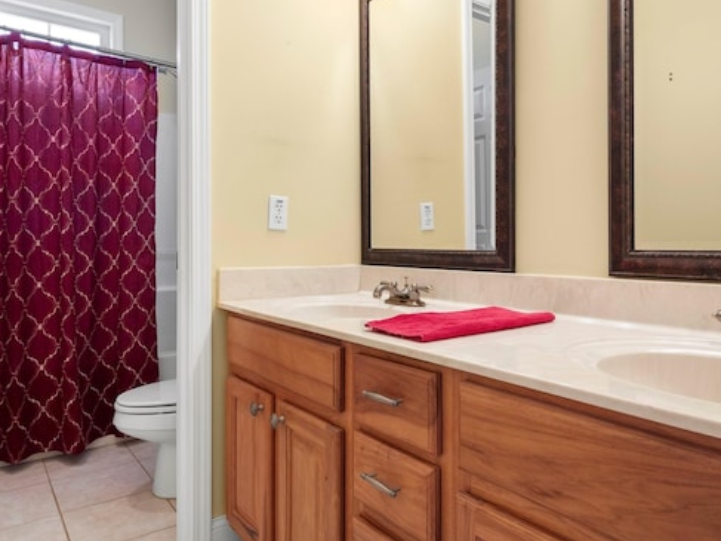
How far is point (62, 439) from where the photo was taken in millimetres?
2566

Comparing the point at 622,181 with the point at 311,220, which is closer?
the point at 622,181

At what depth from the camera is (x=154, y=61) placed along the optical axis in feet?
9.20

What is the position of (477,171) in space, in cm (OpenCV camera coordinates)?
(35, -29, 160)

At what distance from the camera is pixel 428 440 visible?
2.99ft

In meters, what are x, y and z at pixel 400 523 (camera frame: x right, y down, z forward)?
(0.07, 0.47, 0.97)

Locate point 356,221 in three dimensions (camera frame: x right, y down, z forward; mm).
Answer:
(-13, -182, 2069)

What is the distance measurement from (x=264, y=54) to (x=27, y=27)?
1.88m

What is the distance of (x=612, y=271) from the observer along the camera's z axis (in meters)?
1.25

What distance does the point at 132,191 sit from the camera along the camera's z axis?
2.75 meters

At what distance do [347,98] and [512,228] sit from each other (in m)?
0.90

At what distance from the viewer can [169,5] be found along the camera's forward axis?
3.28 metres

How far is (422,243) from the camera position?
5.92 feet

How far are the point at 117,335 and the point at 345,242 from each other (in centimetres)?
140

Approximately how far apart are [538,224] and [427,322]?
0.50m

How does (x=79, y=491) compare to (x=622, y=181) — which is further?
(x=79, y=491)

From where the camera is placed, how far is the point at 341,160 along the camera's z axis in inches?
80.2

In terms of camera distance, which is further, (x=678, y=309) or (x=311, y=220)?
(x=311, y=220)

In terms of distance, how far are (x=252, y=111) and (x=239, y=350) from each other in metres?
0.78

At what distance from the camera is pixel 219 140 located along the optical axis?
1.77 meters

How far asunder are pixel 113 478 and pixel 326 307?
1.44m

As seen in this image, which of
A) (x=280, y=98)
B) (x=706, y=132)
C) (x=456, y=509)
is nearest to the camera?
(x=456, y=509)

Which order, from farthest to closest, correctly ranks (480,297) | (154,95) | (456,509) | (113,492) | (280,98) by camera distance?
(154,95)
(113,492)
(280,98)
(480,297)
(456,509)
